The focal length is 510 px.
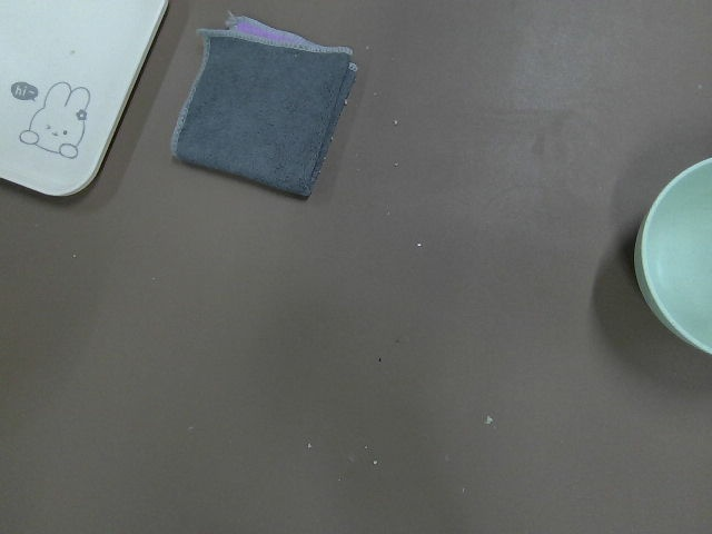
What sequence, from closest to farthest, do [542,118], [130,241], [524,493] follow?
1. [524,493]
2. [542,118]
3. [130,241]

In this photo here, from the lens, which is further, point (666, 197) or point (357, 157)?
point (357, 157)

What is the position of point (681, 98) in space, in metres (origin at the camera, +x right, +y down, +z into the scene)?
(0.247, -0.127, 0.390)

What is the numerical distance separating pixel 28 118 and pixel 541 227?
1.465 ft

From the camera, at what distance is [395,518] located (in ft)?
1.215

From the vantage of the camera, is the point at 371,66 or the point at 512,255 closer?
the point at 512,255

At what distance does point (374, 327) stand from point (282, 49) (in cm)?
24.1

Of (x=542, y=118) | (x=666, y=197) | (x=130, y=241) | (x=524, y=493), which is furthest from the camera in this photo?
(x=130, y=241)

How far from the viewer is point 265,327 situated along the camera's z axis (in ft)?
1.320

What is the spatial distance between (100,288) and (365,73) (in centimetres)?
28.1

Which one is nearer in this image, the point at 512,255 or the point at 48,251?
the point at 512,255

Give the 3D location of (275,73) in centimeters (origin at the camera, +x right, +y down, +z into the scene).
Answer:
(-6.8, -15.8, 42.4)

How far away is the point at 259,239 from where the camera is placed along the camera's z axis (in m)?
0.414

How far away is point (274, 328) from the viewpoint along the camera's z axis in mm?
401

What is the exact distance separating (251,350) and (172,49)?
271 mm

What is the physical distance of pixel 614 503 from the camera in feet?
1.165

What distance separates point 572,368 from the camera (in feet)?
1.217

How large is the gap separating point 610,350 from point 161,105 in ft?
1.341

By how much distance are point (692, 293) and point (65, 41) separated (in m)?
0.553

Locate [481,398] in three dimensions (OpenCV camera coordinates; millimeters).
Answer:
(90, 97, 376)

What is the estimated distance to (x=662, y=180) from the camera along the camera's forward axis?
38.3 centimetres

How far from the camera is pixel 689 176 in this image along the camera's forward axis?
0.328 m

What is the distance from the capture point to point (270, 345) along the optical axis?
1.312 feet
